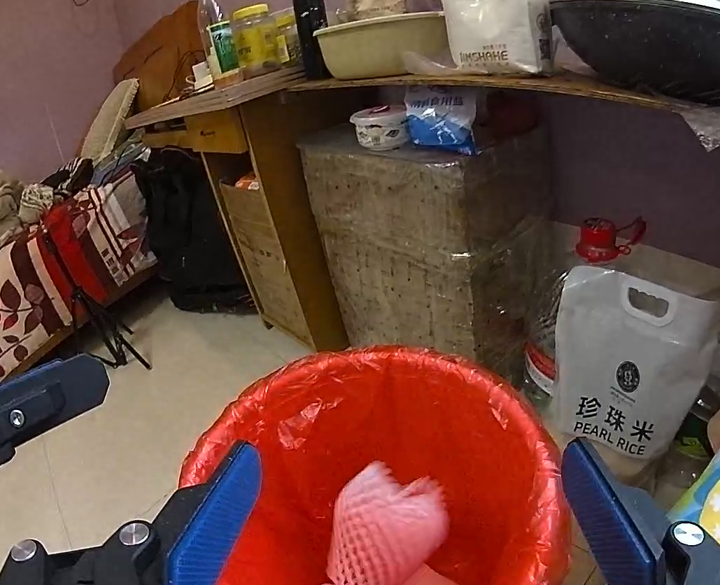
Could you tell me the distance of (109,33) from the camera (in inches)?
82.02

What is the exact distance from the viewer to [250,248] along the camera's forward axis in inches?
42.06

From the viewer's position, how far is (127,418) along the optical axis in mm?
1125

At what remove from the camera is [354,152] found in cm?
71.4

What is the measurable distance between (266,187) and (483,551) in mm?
757

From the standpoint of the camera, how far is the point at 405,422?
0.363 meters

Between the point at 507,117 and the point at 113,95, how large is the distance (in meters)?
2.163

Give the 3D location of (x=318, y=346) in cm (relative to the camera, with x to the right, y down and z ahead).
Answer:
(-10.9, 13.8, 110.2)

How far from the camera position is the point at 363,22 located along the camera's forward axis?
0.538m

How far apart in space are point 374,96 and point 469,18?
1.715ft

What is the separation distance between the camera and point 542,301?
29.50 inches

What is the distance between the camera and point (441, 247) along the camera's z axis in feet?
2.185

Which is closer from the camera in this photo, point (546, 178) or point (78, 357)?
point (78, 357)

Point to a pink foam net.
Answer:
[390, 533]

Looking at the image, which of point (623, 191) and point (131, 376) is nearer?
point (623, 191)

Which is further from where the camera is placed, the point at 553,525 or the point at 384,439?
the point at 384,439

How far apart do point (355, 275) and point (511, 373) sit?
1.256ft

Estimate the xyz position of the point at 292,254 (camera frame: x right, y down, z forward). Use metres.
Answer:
(-0.150, -0.085, 0.952)
